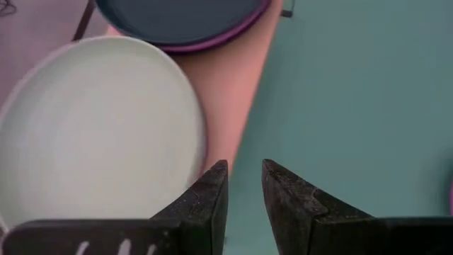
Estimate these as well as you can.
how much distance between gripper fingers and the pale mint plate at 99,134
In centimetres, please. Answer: 18.6 cm in a straight line.
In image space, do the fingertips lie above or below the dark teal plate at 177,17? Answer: In the picture, the fingertips are below the dark teal plate at 177,17.
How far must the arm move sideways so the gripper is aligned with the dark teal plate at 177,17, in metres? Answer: Probably 0.063 m to the left.
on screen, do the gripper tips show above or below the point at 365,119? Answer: In the photo, the gripper tips are below the point at 365,119.
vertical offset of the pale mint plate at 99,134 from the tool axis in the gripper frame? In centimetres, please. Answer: Move 2.8 cm down.
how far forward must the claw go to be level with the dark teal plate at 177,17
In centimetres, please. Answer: Approx. 16.2 cm.
